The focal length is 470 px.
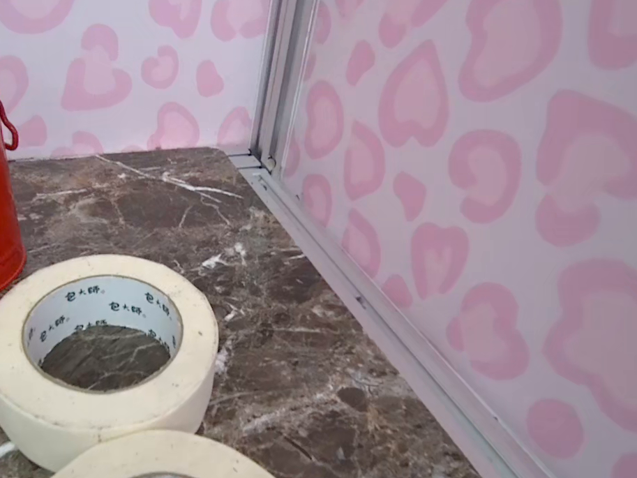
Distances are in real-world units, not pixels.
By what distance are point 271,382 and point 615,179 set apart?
0.693ft

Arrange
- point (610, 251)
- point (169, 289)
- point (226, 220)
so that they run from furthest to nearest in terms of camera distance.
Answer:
point (226, 220) > point (610, 251) > point (169, 289)

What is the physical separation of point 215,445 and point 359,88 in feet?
1.151

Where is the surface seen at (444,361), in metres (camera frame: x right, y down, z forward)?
(0.092, 0.091, 0.400)

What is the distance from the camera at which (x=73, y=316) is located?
24.7 centimetres

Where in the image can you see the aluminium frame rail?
(400, 331)

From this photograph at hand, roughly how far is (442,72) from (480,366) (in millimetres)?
202

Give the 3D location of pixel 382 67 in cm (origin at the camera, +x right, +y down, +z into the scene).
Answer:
(4.7, -13.3, 43.7)

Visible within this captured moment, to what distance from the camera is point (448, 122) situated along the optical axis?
1.270ft

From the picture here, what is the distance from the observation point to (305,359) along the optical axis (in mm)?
288

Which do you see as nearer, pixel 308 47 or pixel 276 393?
pixel 276 393

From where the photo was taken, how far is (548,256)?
13.31 inches

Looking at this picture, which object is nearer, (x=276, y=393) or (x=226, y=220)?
(x=276, y=393)

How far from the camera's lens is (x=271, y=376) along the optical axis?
0.269 m

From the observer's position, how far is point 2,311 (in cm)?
20.6

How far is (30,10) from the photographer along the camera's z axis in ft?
1.246

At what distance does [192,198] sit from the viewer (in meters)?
0.405

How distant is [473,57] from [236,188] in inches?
7.93
